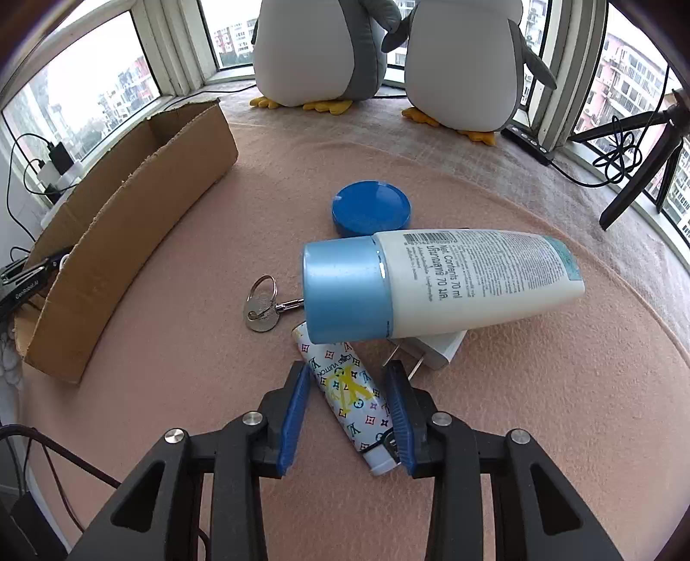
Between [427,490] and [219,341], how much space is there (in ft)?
0.444

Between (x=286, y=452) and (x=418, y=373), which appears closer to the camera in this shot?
(x=286, y=452)

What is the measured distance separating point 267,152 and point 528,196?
0.242m

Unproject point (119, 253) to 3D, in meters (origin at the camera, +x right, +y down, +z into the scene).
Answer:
(-0.162, -0.033, 0.138)

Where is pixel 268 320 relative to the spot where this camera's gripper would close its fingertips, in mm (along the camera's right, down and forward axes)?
(-44, -25, 13)

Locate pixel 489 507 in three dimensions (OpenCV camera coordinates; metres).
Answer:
(0.073, 0.105, 0.090)

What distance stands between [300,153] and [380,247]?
169 millimetres

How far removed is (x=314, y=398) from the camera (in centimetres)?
12.3

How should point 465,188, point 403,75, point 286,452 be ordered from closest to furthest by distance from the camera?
point 286,452
point 465,188
point 403,75

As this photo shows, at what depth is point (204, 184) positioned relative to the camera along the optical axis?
0.189 metres

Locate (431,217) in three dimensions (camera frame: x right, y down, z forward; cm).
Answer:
(5.8, -5.6, 16.8)

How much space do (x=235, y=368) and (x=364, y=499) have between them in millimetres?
95

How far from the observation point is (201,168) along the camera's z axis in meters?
0.175

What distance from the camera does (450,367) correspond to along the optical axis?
0.125m

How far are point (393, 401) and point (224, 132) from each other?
23.2 cm

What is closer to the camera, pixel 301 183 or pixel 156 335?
pixel 156 335

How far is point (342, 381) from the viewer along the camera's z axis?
0.379 feet

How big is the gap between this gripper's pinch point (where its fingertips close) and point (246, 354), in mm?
55

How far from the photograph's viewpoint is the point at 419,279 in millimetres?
87

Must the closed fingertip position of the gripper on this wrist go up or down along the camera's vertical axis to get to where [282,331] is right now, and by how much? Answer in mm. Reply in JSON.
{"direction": "up", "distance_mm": 20}

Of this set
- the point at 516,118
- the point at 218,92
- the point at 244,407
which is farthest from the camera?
the point at 218,92

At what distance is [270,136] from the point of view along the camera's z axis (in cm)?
23.1

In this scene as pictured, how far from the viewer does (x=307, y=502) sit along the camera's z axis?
0.100m

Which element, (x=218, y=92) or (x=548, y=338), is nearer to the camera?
(x=548, y=338)

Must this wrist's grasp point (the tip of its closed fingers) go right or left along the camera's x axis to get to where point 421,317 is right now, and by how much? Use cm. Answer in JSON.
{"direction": "right", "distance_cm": 2.4}

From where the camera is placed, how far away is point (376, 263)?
0.091m

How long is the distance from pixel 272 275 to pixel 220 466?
11.7cm
